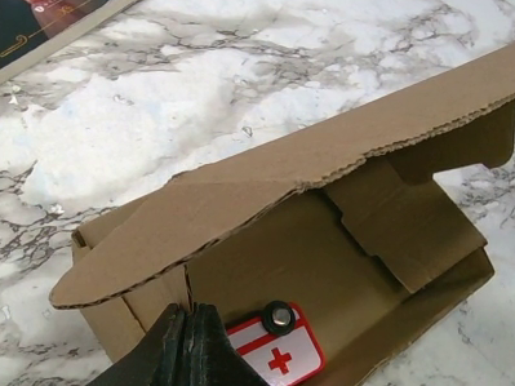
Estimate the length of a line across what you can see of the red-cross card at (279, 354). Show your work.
Actual size ≈ 3.4 cm
Opposite edges: (261, 316), (295, 385)
Size in the image = sqrt((295 - 261)^2 + (385 - 316)^2) = 77 px
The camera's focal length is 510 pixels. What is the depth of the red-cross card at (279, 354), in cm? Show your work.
Depth = focal length * actual size / size in the image = 510 * 3.4 / 77 = 22.5 cm
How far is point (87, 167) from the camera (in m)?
0.27
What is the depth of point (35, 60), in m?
0.30
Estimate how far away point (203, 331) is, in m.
0.12
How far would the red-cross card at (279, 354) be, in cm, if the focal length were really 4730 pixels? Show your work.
Depth = focal length * actual size / size in the image = 4730 * 3.4 / 77 = 208.9 cm
